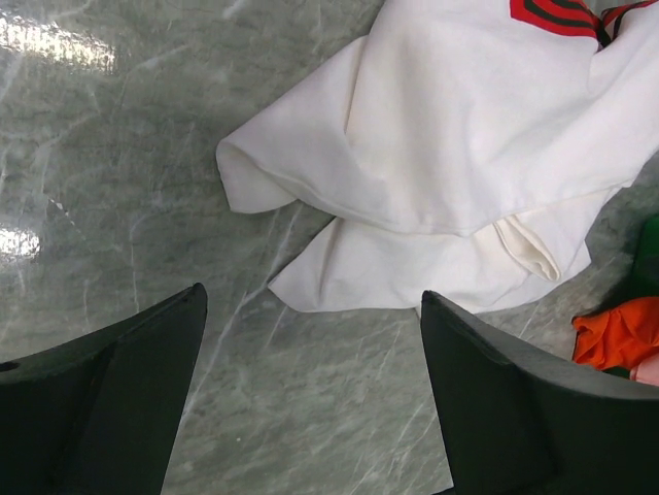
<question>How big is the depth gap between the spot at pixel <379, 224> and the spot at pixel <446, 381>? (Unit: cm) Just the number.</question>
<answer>10.8</answer>
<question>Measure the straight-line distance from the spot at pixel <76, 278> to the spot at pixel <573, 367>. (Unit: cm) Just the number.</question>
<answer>20.4</answer>
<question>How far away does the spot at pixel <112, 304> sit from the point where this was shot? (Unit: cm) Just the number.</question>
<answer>20.4</answer>
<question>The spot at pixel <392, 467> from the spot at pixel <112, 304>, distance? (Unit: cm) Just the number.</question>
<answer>28.7</answer>
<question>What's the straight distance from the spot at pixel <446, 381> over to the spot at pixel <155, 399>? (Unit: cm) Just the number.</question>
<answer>8.1</answer>
